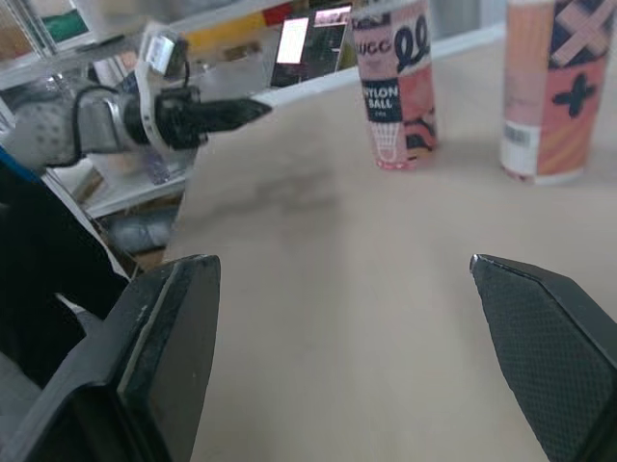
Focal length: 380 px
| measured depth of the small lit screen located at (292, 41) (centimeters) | 93.4 |
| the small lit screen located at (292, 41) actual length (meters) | 0.116 |
